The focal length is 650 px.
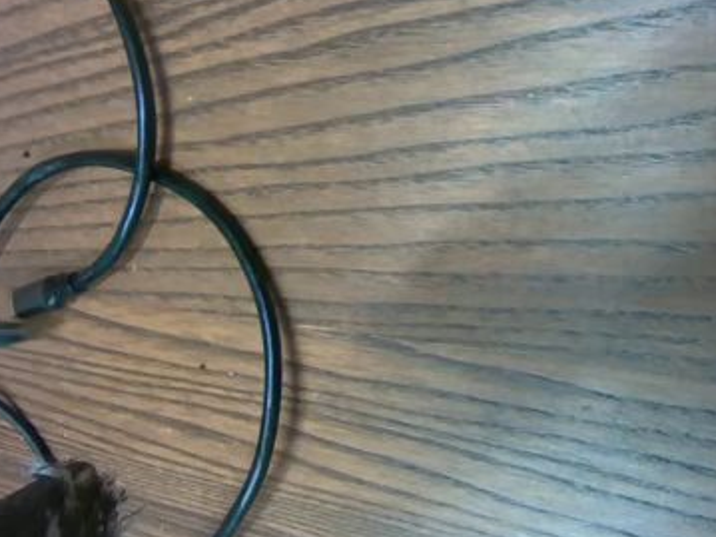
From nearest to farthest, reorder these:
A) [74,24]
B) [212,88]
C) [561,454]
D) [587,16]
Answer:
[587,16]
[561,454]
[212,88]
[74,24]

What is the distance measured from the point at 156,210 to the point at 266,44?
0.211ft

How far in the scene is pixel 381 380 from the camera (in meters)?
0.179

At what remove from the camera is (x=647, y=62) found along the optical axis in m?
0.127

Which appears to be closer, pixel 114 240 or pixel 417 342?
pixel 417 342

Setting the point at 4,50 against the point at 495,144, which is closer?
the point at 495,144

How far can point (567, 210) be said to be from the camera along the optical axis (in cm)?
14.2

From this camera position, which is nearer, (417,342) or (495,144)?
(495,144)

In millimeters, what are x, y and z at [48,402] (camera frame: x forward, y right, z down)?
(256, -114, 50)

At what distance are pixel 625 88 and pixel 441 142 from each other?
0.144ft

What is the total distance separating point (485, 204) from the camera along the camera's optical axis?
0.152 meters

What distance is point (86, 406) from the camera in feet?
0.806

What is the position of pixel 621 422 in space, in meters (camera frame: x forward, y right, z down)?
(0.147, 0.063, 0.037)

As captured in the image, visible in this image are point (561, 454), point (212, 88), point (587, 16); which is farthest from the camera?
point (212, 88)

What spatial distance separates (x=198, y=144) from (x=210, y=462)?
0.103 metres

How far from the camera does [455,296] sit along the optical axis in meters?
0.162

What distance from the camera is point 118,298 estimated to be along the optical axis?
0.733ft

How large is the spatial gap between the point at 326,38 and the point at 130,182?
83mm

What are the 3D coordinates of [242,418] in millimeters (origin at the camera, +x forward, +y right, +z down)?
(209, -35, 47)

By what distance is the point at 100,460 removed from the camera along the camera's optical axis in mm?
250

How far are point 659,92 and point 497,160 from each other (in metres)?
0.038

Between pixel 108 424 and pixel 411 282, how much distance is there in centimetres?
13.7

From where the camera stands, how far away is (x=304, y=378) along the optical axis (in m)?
0.193
